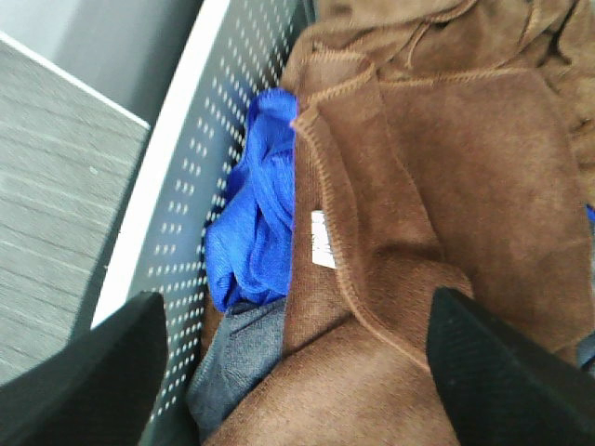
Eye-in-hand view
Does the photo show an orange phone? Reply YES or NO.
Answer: NO
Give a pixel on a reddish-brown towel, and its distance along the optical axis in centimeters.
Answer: (x=446, y=186), 25.8 cm
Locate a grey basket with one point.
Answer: (x=200, y=186)
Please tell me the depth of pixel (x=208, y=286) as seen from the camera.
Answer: 27.4 cm.
